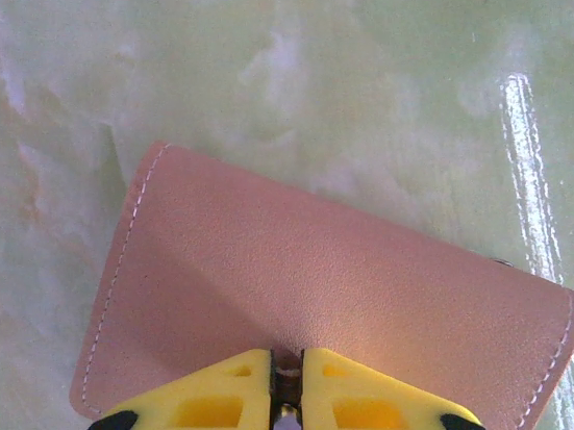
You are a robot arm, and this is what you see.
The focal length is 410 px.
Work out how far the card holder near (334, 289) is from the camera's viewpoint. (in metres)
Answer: 0.099 metres.
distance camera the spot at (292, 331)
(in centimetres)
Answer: 10.0 centimetres.
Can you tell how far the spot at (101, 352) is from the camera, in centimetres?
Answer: 10.4 centimetres.
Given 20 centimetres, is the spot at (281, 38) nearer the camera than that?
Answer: Yes.
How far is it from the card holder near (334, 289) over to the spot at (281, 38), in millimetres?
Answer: 68 millimetres.
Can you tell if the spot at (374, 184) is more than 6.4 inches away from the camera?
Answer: No.
